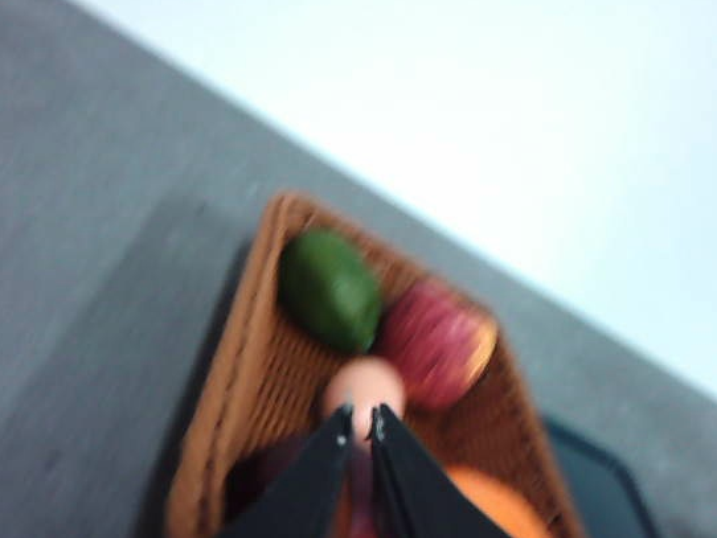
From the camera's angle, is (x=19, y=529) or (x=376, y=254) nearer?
(x=19, y=529)

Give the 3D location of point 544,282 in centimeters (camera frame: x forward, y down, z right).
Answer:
(83.5, 1.9, 25.9)

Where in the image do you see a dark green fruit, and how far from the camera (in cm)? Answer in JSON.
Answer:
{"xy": [327, 287], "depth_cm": 36.3}

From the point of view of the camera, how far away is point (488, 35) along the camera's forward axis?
26.42 inches

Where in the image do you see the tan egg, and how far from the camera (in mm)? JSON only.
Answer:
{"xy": [365, 386], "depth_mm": 311}

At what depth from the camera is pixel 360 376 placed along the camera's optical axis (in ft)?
1.05

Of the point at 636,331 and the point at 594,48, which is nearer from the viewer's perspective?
the point at 594,48

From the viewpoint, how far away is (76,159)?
0.42 m

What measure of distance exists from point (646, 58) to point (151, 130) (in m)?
0.54

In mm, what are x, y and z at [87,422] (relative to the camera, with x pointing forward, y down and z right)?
(259, 66, -116)

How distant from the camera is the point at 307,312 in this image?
36.9cm

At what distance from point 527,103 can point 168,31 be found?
41.4cm

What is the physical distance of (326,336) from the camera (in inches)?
14.49

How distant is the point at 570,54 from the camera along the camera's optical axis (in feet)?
2.24

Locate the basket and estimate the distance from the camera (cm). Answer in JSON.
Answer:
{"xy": [225, 413], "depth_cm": 21.8}

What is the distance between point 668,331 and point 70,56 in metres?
0.83

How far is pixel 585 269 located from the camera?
2.709ft

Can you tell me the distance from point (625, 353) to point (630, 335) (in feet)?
0.19

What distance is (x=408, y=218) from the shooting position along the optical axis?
74.1cm

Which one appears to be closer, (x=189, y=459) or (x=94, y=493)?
(x=189, y=459)
